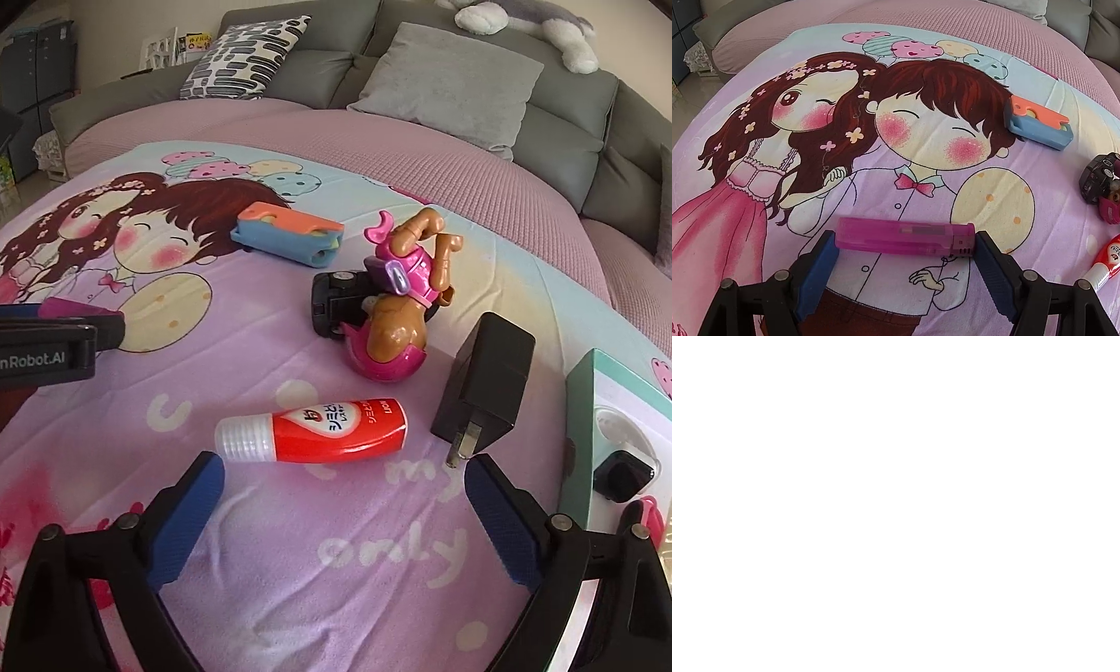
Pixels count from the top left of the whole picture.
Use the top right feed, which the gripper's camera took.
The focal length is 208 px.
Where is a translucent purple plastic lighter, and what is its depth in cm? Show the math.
Location: (905, 236)
Endpoints: (905, 255), (906, 221)
Apparent size = √((906 − 905)² + (255 − 221)²) = 34 px
Actual size ≈ 1.9 cm
Distance = focal length × actual size ÷ apparent size = 208 × 1.9 ÷ 34 = 11.6 cm
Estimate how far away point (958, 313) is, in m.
0.094
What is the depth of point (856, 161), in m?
0.140
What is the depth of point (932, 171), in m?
0.139
